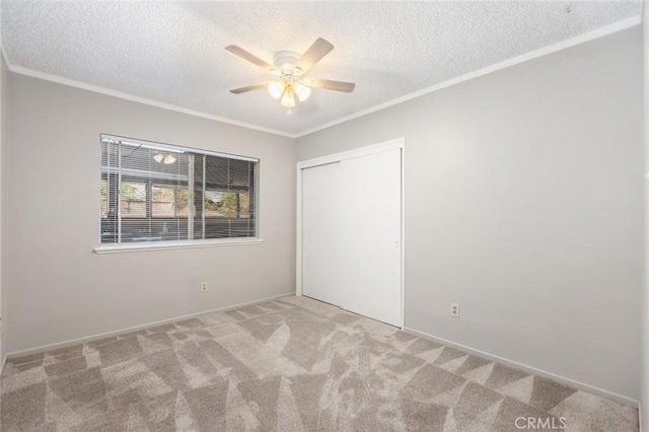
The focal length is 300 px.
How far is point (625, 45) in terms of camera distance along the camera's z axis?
2.01 metres

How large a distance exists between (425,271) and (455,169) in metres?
1.05

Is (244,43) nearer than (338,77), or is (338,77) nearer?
(244,43)

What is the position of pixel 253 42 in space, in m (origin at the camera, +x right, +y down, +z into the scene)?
(-0.52, -1.27, 2.20)

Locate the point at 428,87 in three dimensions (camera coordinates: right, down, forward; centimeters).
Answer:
(104, -128, 301)

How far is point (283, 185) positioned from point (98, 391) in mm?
3145

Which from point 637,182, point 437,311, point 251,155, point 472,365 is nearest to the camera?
point 637,182

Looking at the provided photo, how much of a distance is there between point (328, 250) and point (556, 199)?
8.76ft

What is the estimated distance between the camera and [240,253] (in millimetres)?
4094

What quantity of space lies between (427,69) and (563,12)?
0.96 metres

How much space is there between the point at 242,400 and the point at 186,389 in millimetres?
446

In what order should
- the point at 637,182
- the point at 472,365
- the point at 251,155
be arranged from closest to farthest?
the point at 637,182 < the point at 472,365 < the point at 251,155

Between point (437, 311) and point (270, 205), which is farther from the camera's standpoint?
point (270, 205)

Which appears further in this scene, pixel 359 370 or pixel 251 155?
pixel 251 155

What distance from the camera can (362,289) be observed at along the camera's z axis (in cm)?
373

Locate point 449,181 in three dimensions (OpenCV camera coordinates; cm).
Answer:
(120, -34, 289)

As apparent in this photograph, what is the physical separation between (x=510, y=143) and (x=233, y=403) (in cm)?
286

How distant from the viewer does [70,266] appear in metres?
2.87

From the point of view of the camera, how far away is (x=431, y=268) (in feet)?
9.93

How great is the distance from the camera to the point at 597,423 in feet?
5.92

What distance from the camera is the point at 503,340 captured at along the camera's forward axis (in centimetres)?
252

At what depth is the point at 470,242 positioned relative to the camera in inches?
108

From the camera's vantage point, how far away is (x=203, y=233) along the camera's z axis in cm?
386
